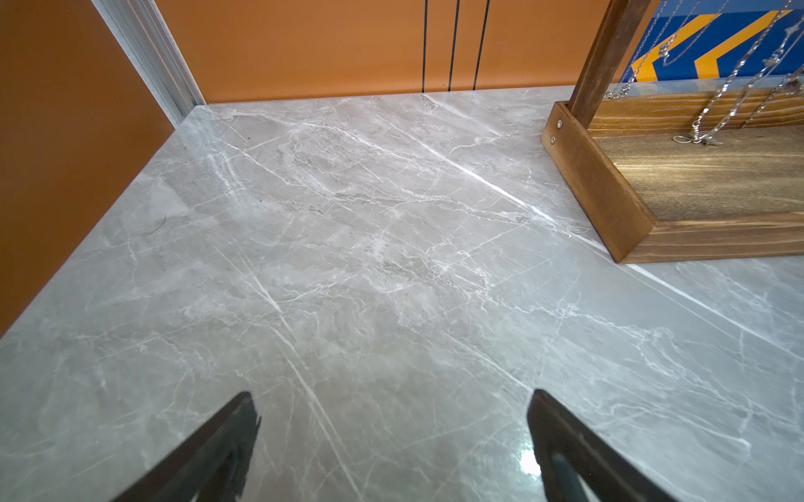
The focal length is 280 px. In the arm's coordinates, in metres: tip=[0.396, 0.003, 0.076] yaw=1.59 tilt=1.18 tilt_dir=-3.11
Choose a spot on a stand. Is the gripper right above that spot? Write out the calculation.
Stand: at (600, 185)
Going straight down, the gripper lands at: (397, 438)
Gap right in the picture ~ 0.155 m
Gap up in the picture ~ 0.147 m
Picture right, in the arm's axes = (cos(yaw), sin(yaw)) = (cos(1.59), sin(1.59)) = (-0.019, 1.000)
Picture up, in the arm's axes = (-sin(yaw), cos(yaw)) = (-1.000, -0.019)
Move = gap right * picture right + gap up * picture up = 0.155 * (-0.019, 1.000) + 0.147 * (-1.000, -0.019) = (-0.150, 0.152) m
Target = tip + move = (0.396, 0.003) + (-0.150, 0.152) = (0.246, 0.155) m
Distance to move = sqrt((-0.150)**2 + 0.152**2) = 0.214 m
Lined up (within 0.02 m)? 0.214 >= 0.02, so no
